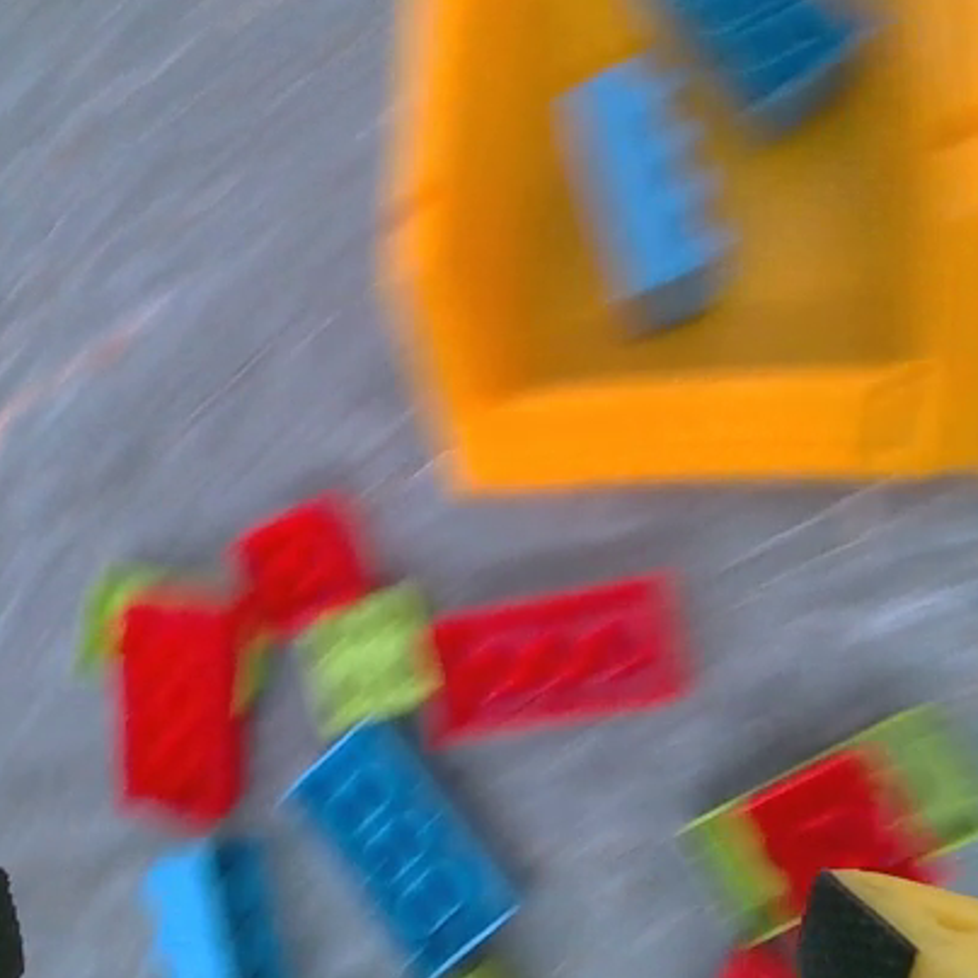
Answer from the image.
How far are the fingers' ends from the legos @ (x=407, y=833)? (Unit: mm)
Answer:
163
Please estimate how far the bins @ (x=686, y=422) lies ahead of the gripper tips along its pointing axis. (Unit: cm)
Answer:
14.7
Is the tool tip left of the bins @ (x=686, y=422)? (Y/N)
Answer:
Y.
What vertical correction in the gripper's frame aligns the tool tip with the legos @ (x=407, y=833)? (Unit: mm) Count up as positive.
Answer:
-104
